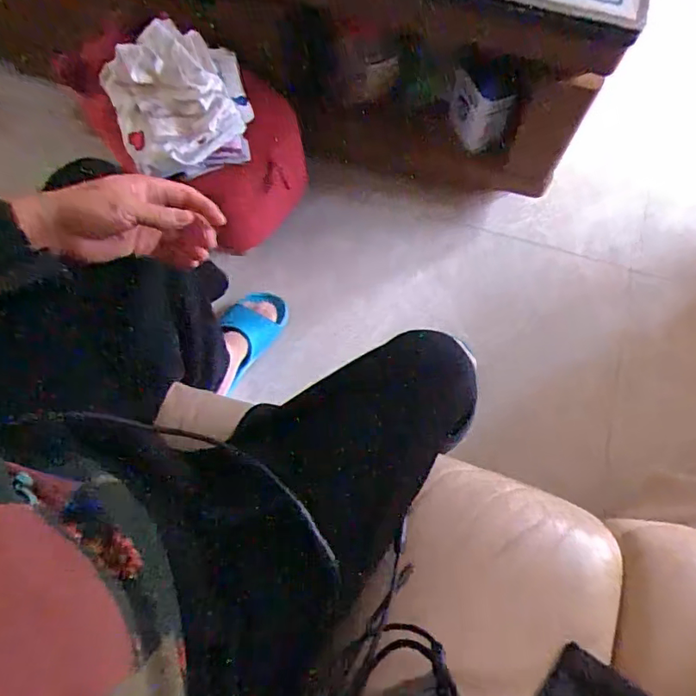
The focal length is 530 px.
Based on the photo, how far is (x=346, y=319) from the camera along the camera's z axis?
1076mm

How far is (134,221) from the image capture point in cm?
47.6

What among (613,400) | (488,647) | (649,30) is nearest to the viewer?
(488,647)

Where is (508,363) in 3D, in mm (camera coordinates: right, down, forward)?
(311, 31, 1011)

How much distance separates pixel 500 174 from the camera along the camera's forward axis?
1.003 metres

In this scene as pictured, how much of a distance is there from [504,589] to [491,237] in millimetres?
686

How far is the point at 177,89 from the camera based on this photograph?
74.3cm

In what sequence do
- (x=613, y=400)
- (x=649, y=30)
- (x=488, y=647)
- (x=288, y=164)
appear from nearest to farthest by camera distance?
(x=488, y=647)
(x=288, y=164)
(x=613, y=400)
(x=649, y=30)

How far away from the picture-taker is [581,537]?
0.499 metres

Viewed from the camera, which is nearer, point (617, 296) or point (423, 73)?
point (423, 73)

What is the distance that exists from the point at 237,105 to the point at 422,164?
392mm

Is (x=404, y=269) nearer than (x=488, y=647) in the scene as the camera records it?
No

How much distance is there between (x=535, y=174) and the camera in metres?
0.986

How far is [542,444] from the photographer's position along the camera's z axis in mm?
958

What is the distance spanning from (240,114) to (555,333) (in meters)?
0.672

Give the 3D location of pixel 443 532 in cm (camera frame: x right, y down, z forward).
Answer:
(8.6, 16.6, 46.9)

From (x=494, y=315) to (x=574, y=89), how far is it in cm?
40.0

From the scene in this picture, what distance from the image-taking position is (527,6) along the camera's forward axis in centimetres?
71.4

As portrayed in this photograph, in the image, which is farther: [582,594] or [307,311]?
[307,311]

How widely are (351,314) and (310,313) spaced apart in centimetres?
8.4

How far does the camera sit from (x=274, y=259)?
1.058 meters

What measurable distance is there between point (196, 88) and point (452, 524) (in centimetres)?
64.6

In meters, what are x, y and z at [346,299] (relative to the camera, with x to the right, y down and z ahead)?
(-0.002, -0.098, 1.074)
